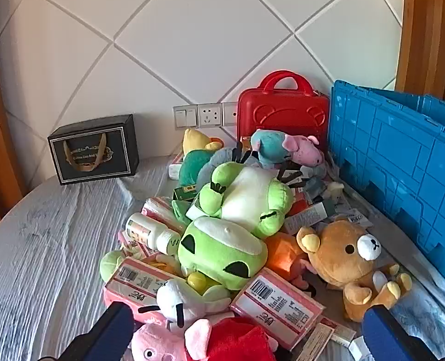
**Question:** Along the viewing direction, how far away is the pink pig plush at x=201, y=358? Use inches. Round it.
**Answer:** 12 in.

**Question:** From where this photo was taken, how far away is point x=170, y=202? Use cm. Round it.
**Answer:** 58 cm.

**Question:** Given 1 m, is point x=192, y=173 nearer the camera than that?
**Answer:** Yes.

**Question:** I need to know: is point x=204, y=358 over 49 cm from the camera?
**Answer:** No.

